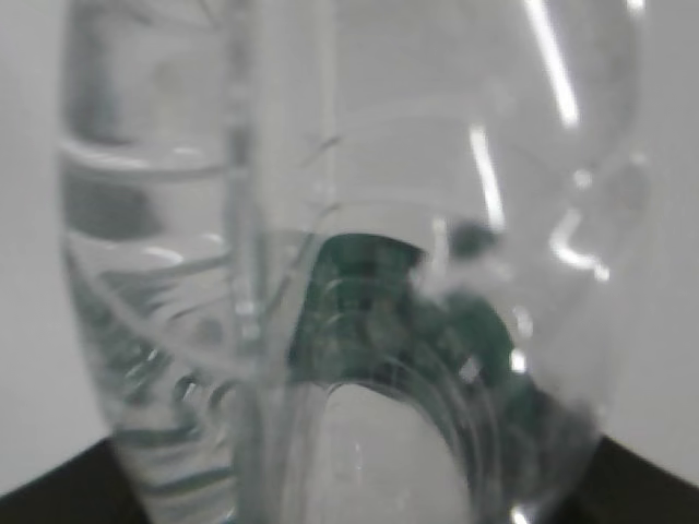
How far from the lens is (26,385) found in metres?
0.31

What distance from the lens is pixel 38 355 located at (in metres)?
0.32

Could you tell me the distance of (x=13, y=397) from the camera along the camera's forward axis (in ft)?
0.97

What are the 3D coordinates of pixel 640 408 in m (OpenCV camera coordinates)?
(0.148, 0.085, 0.277)

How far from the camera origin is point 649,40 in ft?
0.97

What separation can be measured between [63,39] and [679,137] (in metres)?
0.36

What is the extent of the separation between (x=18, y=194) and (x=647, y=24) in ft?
1.17

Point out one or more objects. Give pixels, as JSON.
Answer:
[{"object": "bottle", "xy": [329, 274]}]

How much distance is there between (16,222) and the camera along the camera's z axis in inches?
11.55

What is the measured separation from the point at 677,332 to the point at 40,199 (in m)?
0.36

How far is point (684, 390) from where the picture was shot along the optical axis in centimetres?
26.6

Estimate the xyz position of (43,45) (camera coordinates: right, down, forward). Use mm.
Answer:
(-178, -114, 312)

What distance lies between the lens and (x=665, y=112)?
0.29 meters

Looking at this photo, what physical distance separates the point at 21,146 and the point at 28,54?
5.2cm

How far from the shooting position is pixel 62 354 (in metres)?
0.34
